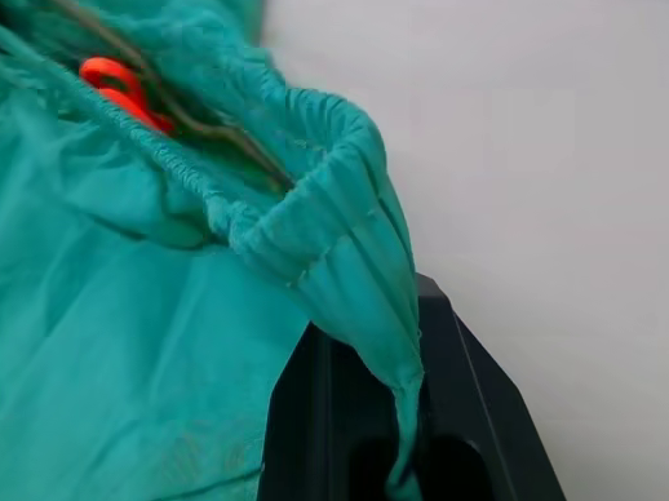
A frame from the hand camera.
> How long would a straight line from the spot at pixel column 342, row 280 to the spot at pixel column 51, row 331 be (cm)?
approx. 11.9 centimetres
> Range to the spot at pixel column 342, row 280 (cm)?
approx. 6.2 centimetres
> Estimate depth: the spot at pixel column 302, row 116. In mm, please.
approx. 76 millimetres
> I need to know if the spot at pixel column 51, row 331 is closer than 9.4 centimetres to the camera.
no
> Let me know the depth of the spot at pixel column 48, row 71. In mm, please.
approx. 170 millimetres
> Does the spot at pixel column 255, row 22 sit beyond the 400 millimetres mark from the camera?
no
